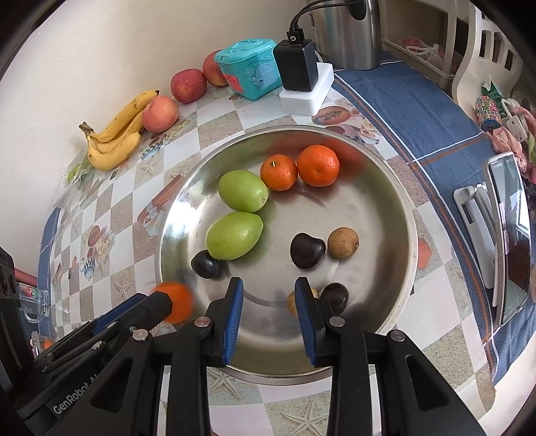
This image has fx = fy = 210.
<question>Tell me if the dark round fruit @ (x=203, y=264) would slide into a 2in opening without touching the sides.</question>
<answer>yes</answer>
